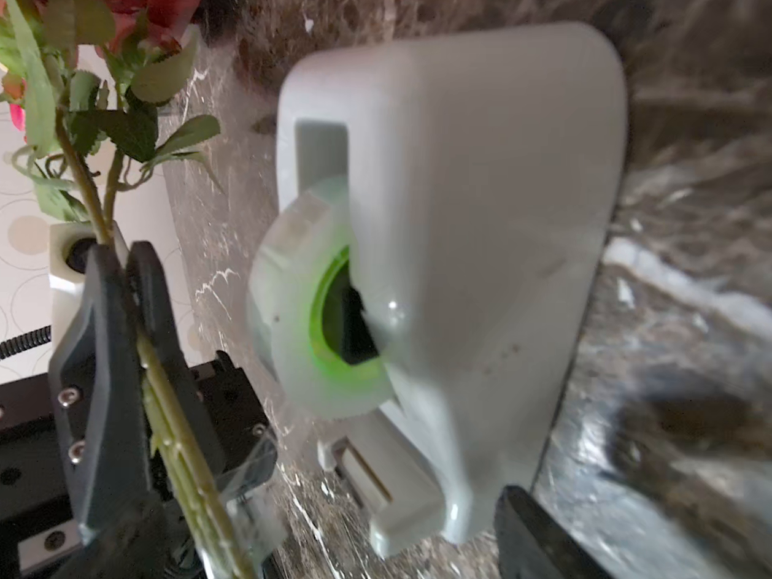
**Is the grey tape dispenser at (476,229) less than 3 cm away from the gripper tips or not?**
No.

